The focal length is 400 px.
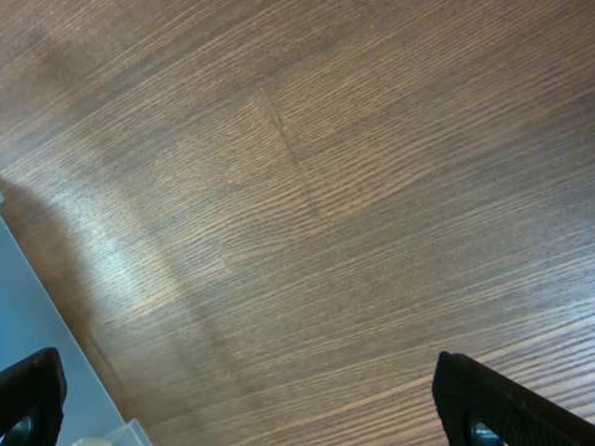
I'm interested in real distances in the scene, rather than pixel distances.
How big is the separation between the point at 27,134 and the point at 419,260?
0.300 meters

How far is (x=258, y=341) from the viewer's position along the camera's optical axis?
0.287 metres

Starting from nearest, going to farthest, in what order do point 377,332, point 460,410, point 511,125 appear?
point 460,410 < point 511,125 < point 377,332

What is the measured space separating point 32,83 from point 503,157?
1.083ft

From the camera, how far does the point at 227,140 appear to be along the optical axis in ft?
0.886

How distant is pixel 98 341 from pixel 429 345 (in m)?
0.246

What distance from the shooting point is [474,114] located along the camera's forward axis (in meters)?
0.251

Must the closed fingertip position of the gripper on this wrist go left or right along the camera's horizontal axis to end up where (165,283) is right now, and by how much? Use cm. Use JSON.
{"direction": "left", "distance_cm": 8.8}

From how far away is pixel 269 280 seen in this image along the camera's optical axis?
28.0 cm

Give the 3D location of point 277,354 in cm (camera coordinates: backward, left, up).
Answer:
(-28.6, 1.5, -9.4)

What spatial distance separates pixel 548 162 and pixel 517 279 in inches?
2.84

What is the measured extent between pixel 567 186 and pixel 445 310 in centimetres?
10.2

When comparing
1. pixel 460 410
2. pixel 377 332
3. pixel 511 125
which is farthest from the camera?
pixel 377 332

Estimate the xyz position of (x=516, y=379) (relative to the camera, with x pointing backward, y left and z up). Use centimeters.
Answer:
(-26.9, -13.9, -10.0)

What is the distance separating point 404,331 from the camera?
27.3cm

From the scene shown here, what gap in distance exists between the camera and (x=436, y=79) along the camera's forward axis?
0.823 ft

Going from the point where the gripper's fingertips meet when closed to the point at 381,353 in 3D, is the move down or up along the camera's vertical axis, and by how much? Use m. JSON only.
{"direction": "down", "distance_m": 0.054}

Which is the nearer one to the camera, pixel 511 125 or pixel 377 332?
pixel 511 125

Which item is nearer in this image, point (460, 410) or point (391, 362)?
point (460, 410)

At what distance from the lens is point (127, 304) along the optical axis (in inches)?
11.65

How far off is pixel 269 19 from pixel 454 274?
0.202 metres

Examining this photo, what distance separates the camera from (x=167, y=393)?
0.990ft

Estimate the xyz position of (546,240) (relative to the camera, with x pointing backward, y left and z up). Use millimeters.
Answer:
(-256, -149, -11)

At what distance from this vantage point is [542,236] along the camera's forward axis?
25.6cm

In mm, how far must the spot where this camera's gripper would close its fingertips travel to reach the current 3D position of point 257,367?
208

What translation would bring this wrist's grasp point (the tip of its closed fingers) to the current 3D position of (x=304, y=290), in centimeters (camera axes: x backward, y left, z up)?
(-18.3, -1.3, -1.2)
